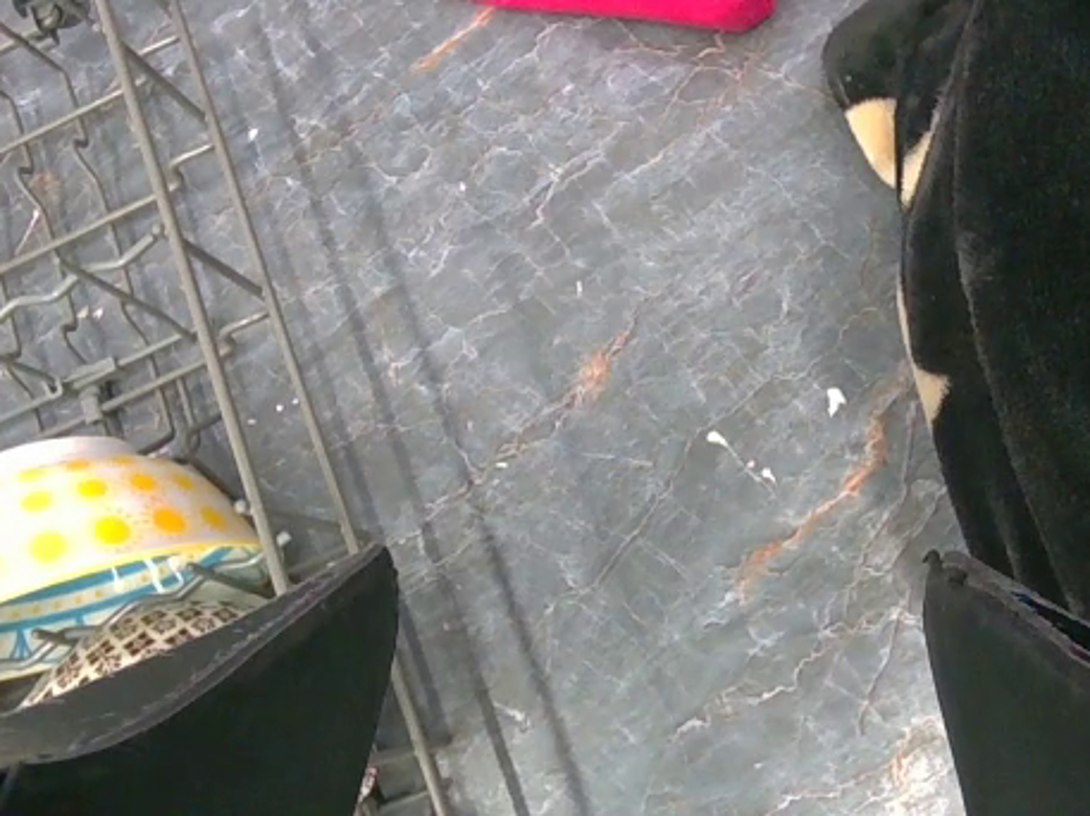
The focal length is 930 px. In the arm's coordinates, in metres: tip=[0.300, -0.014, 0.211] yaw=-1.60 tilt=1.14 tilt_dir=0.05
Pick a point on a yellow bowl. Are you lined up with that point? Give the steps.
Yellow bowl: pixel (44, 526)
Spot straight below the gripper: (748, 654)
Gap right in the image: about -0.191 m
Gap up in the image: about 0.030 m
Image right, in the arm's axes = (cos(yaw), sin(yaw)) = (cos(-1.60), sin(-1.60)) = (-0.029, -1.000)
Image up, in the arm's axes = (-sin(yaw), cos(yaw)) = (1.000, -0.029)
Move = gap right * image right + gap up * image up = -0.191 * (-0.029, -1.000) + 0.030 * (1.000, -0.029) = (0.036, 0.190) m
Goal = tip + move = (0.300, -0.014) + (0.036, 0.190) = (0.336, 0.176) m
Distance to move = sqrt(0.036^2 + 0.190^2) = 0.193 m
Lined up (within 0.02 m)? 0.193 >= 0.02, so no
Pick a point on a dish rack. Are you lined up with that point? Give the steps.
Dish rack: pixel (108, 323)
Spot straight below the gripper: (748, 654)
Gap right in the image: about -0.278 m
Gap up in the image: about 0.146 m
Image right, in the arm's axes = (cos(yaw), sin(yaw)) = (cos(-1.60), sin(-1.60)) = (-0.029, -1.000)
Image up, in the arm's axes = (-sin(yaw), cos(yaw)) = (1.000, -0.029)
Move = gap right * image right + gap up * image up = -0.278 * (-0.029, -1.000) + 0.146 * (1.000, -0.029) = (0.154, 0.274) m
Goal = tip + move = (0.300, -0.014) + (0.154, 0.274) = (0.454, 0.260) m
Distance to move = sqrt(0.154^2 + 0.274^2) = 0.314 m
Lined up (within 0.02 m)? 0.314 >= 0.02, so no
